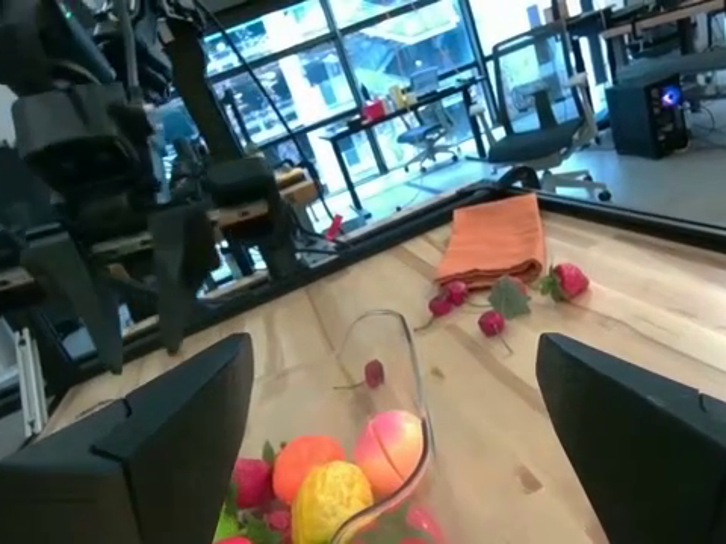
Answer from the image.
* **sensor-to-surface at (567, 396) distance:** 4 in.
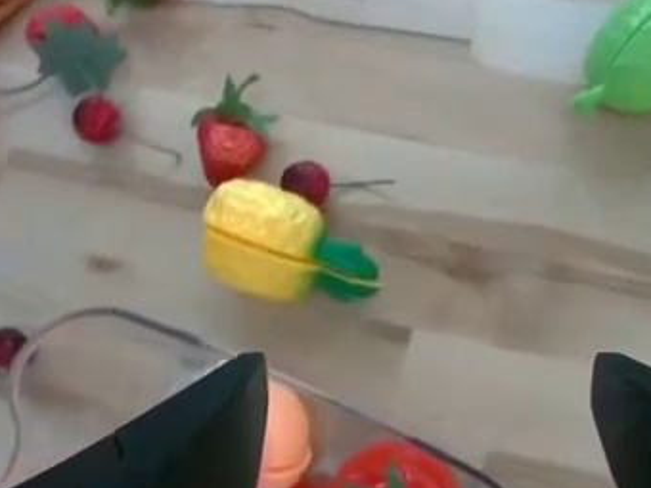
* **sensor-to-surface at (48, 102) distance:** 13 in.
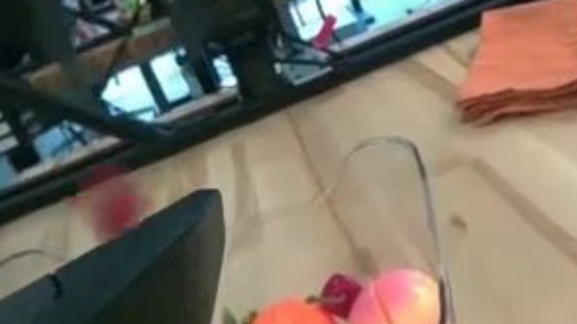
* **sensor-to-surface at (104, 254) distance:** 3 in.
